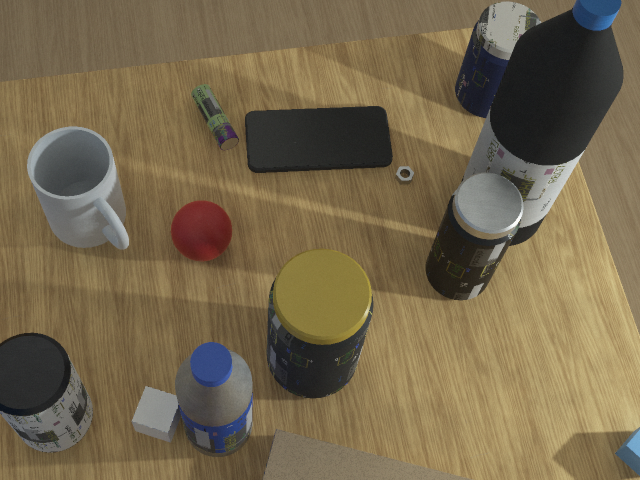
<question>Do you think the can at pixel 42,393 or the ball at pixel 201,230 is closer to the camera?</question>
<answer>The can.</answer>
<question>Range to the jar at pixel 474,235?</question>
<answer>791 mm.</answer>
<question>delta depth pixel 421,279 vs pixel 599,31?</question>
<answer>230 mm.</answer>
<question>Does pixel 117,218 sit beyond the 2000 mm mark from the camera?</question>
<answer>Nope.</answer>
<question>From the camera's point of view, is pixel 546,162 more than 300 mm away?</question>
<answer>Yep.</answer>
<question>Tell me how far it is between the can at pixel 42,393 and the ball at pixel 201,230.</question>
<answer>215 mm.</answer>
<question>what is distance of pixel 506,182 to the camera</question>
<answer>802 mm.</answer>
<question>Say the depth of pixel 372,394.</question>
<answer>864 mm.</answer>
